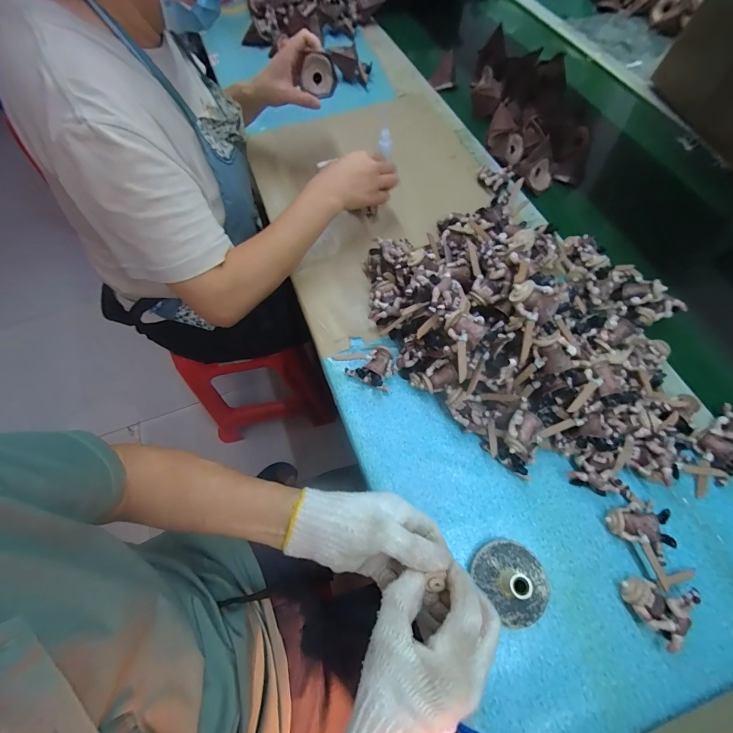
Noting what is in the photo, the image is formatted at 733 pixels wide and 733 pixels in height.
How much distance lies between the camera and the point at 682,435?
43.1 centimetres

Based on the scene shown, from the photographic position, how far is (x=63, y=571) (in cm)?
23.8

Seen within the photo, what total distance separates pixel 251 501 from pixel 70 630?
153 millimetres

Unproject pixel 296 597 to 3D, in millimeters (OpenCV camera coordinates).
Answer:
(-95, 312, 482)

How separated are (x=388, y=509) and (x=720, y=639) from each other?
1.176 feet

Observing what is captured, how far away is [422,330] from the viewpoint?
16.65 inches

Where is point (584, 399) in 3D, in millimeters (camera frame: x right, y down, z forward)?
(239, 36, 391)

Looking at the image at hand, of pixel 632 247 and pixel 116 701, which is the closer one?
pixel 116 701

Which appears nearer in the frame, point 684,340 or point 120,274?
point 120,274

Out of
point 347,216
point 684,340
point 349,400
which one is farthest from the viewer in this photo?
point 684,340

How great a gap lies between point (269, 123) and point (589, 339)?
725 mm

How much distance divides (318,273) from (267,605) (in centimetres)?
46.8

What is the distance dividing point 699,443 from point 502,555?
0.28m

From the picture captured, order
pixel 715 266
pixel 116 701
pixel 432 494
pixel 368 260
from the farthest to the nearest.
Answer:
pixel 715 266, pixel 368 260, pixel 432 494, pixel 116 701

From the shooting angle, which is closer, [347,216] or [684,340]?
[347,216]

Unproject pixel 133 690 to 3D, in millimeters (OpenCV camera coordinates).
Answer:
(-161, 224, 248)

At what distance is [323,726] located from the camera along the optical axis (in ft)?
1.40

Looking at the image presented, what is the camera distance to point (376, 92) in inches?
31.52

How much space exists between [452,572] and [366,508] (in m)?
0.09

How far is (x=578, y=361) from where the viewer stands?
39.5cm

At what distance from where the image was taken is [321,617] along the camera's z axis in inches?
20.28

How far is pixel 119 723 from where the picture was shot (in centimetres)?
22.9

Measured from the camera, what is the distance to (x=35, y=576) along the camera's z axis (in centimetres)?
22.1
